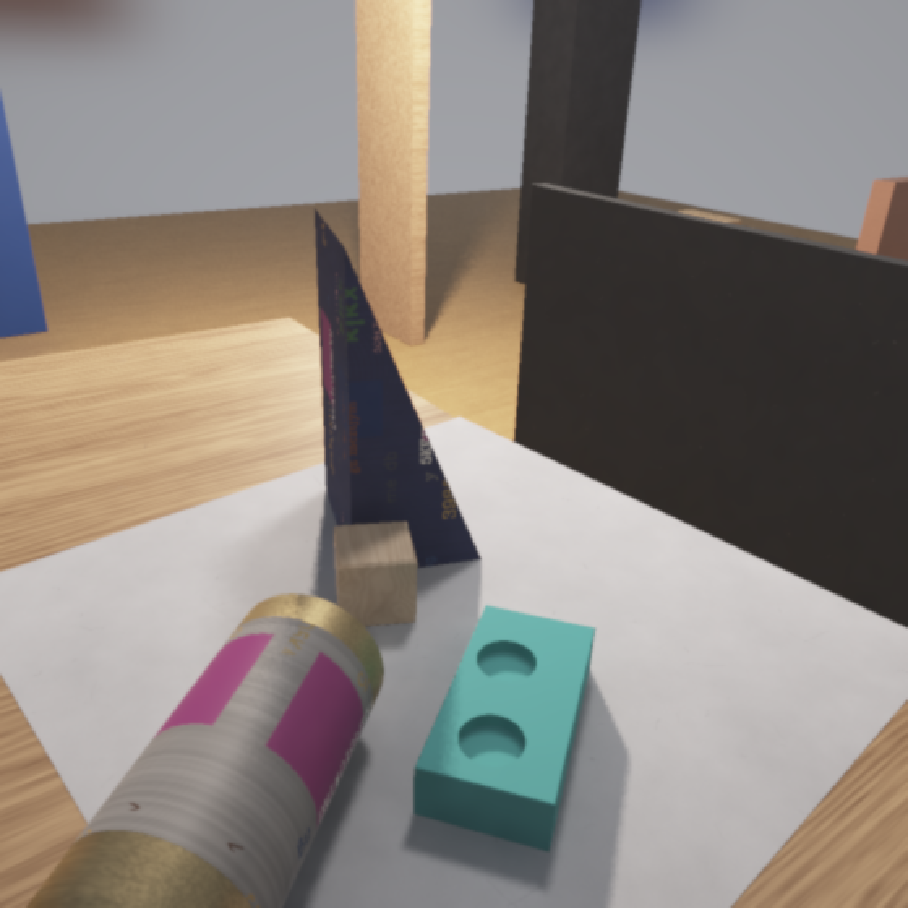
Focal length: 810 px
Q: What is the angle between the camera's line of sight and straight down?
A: about 64°
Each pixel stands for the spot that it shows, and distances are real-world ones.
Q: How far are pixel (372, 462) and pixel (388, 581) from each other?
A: about 6.2 centimetres
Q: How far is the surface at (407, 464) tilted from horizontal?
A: about 90°
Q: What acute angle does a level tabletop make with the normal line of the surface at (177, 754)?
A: about 77°
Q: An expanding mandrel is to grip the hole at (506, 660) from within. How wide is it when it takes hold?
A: about 2.6 centimetres
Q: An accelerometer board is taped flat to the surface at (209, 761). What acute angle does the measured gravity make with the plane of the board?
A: about 83°
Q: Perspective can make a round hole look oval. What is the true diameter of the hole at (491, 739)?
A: about 2.6 centimetres
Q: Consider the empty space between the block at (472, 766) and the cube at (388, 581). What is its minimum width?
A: about 3.6 centimetres
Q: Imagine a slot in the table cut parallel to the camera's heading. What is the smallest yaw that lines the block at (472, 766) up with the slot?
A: about 16°
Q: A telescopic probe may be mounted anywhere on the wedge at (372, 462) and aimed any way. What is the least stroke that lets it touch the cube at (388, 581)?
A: about 0.7 centimetres
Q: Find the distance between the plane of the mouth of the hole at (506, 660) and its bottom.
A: about 0.6 centimetres
